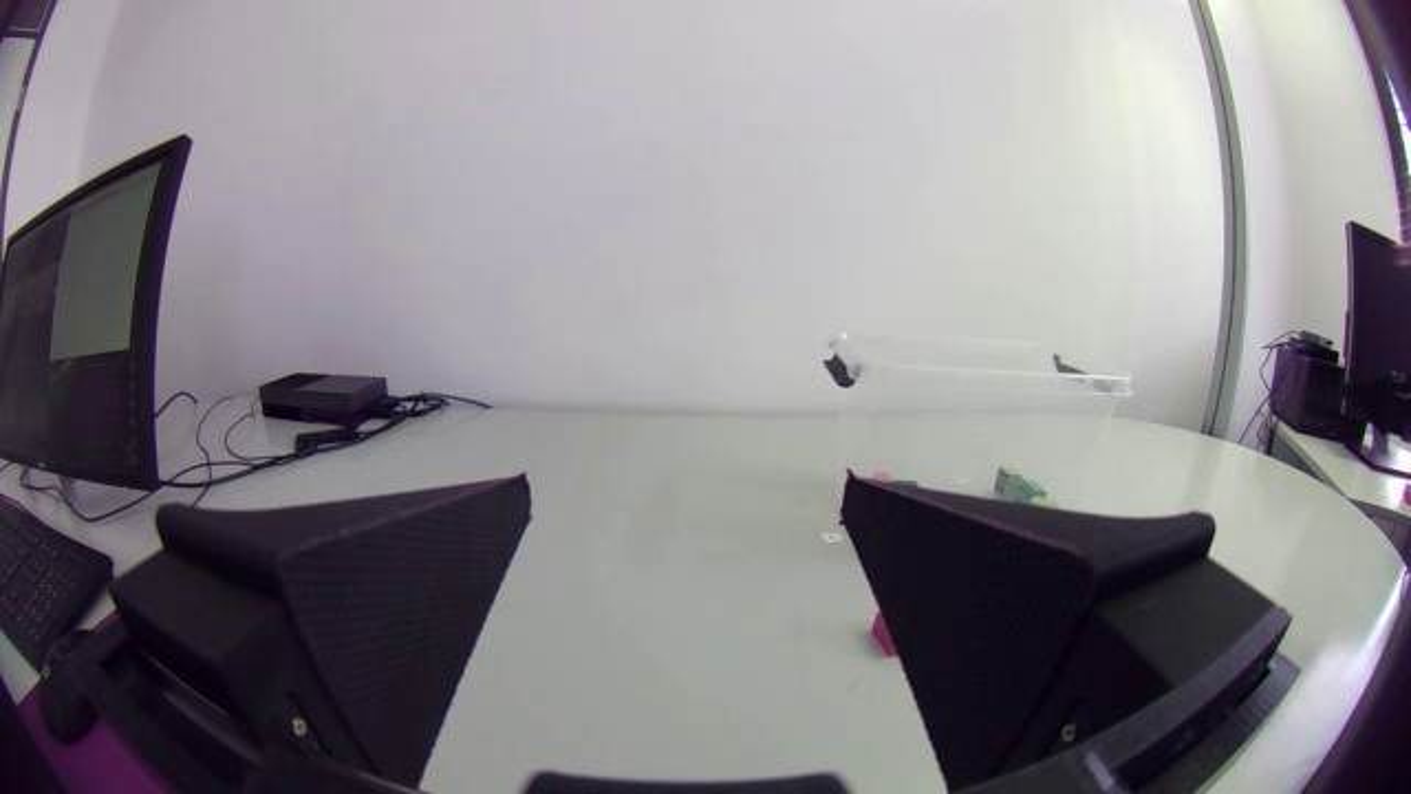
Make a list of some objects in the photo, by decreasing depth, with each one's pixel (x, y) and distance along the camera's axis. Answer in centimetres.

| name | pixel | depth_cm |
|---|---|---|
| black cable | [413, 406] | 74.6 |
| green object | [1010, 486] | 36.2 |
| clear plastic bin | [1006, 420] | 34.1 |

